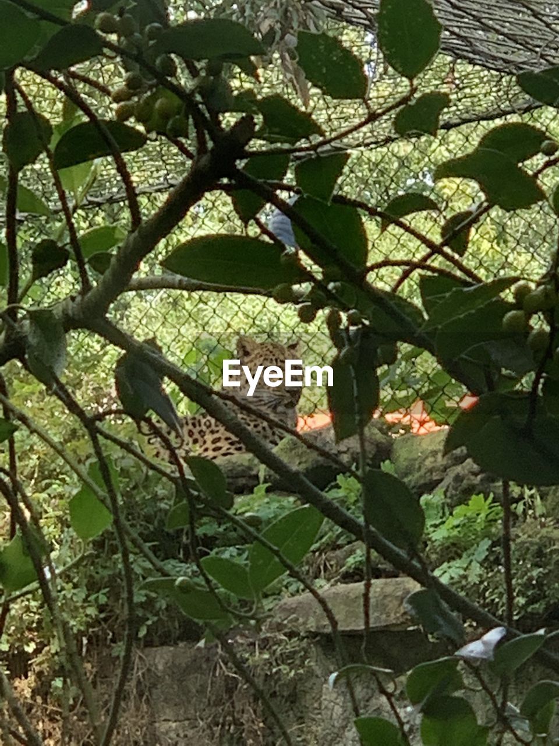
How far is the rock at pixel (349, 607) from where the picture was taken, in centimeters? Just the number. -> 439
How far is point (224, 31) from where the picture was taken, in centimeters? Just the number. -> 207
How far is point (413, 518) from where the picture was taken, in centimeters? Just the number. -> 226
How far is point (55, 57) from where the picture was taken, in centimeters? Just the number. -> 210
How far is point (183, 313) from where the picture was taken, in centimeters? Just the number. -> 515
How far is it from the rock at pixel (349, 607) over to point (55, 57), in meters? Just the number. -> 2.64
